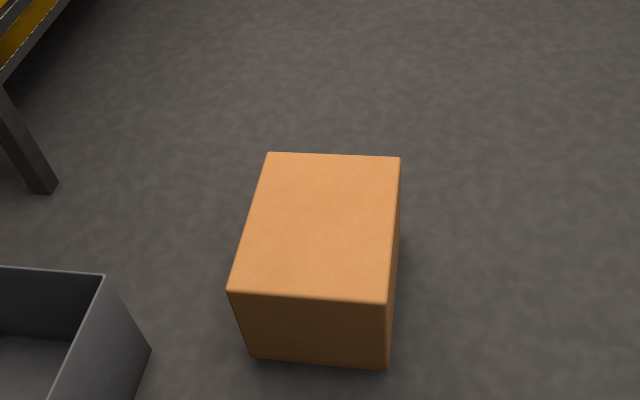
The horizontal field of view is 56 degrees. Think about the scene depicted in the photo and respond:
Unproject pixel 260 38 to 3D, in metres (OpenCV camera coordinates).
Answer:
(-0.254, -0.689, 2.566)

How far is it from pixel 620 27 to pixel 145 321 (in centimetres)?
208.5

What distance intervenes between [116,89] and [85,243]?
792 millimetres

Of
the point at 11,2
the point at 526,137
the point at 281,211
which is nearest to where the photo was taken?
the point at 281,211

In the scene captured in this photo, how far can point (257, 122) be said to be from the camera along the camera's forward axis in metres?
2.20

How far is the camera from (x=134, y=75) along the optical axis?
2.47 m

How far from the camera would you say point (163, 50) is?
2.57 meters

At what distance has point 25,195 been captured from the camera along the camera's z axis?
6.731 ft

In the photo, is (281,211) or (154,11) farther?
(154,11)

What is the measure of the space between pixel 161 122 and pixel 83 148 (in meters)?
0.29

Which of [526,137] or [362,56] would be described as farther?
[362,56]

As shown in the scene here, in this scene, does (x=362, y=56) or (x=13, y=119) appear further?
(x=362, y=56)

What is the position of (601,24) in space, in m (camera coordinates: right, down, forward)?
(1.126, -0.702, 2.408)

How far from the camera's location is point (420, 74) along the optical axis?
229.9 cm

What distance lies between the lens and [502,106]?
2132 millimetres

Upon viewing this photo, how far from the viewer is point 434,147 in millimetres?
2025

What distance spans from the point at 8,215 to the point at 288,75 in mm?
1123

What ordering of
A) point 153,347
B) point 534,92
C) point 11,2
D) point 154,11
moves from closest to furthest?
1. point 153,347
2. point 11,2
3. point 534,92
4. point 154,11

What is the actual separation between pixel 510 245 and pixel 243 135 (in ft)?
3.26

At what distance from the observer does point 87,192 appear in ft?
6.67

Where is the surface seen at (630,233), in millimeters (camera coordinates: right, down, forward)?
(886, 96, 1717)

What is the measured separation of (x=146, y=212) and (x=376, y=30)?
1.24 m

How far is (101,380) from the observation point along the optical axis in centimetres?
135.0
